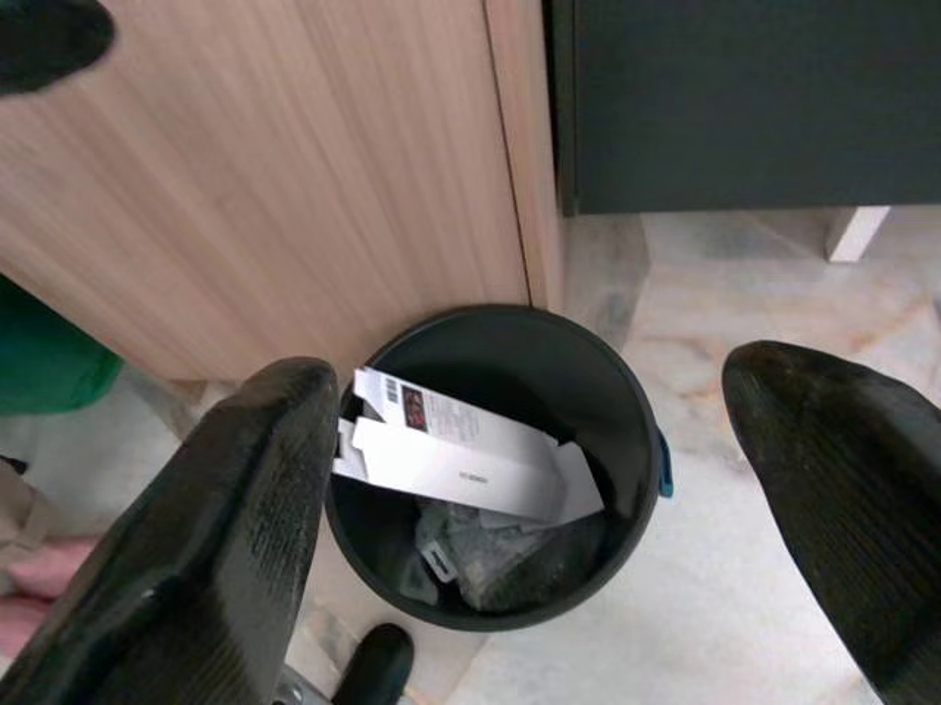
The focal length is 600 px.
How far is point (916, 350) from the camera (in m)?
0.754
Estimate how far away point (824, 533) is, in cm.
7.6
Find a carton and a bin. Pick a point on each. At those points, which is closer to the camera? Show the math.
Carton: pixel (459, 460), depth ≈ 57.3 cm
Bin: pixel (643, 442), depth ≈ 50.3 cm
Compare the depths: 50.3 < 57.3
Closer: bin
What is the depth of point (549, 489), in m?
0.630
